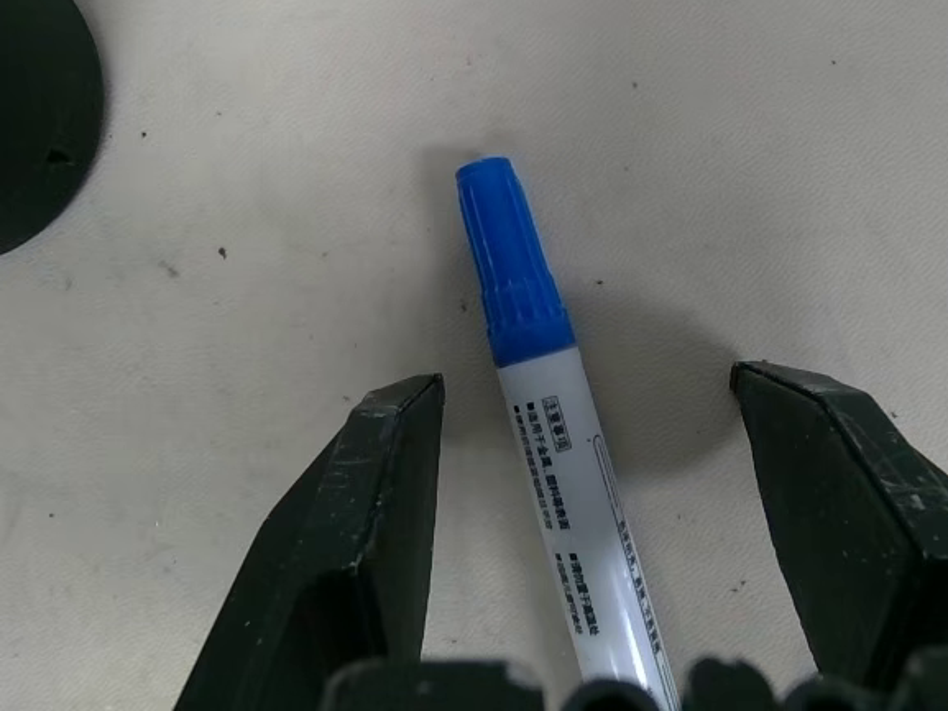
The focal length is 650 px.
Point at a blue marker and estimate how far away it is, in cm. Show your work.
Position in the image: (593, 555)
Edges: (521, 451), (600, 428)
Size in pixels = √((600 − 521)² + (451 − 428)²) = 82 px
True size ≈ 1.3 cm
Depth = focal length × true size ÷ size in pixels = 650 × 1.3 ÷ 82 = 10.3 cm
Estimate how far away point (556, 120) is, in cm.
11.9
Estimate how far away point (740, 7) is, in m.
0.118
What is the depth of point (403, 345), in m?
0.117
